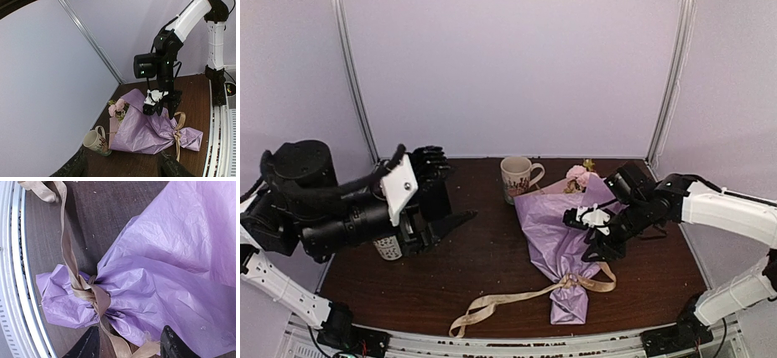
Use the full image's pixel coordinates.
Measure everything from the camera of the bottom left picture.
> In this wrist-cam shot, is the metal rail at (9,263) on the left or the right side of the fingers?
Left, that's it.
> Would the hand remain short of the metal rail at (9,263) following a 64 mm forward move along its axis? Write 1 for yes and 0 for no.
1
